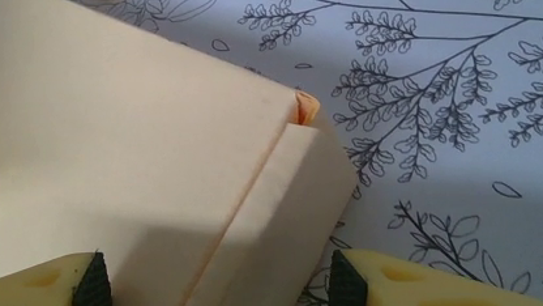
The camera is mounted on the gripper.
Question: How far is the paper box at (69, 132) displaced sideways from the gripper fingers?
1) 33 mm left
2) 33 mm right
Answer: 1

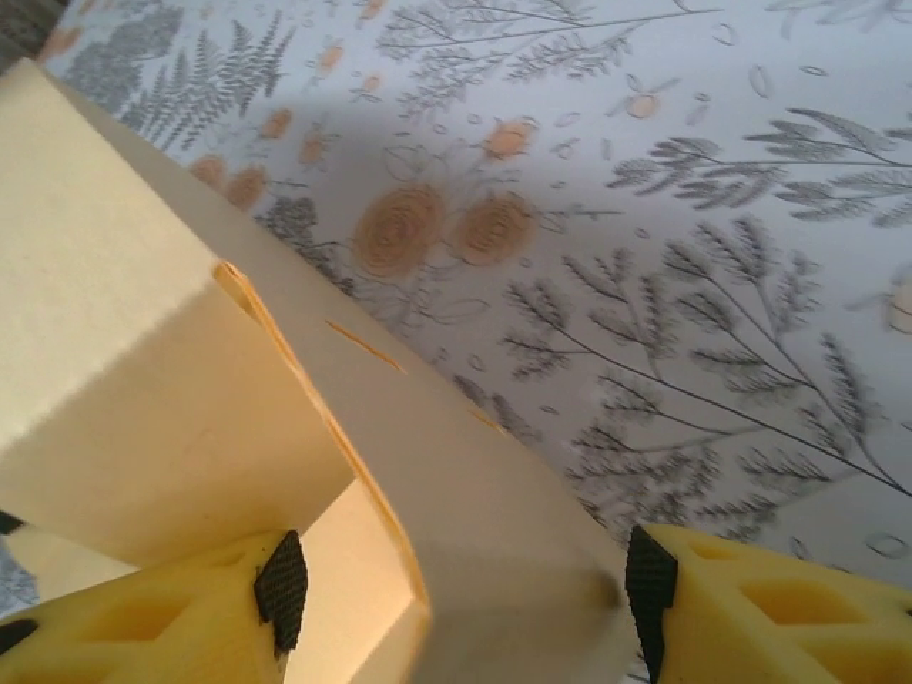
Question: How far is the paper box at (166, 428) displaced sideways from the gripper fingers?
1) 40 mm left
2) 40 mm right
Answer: 1

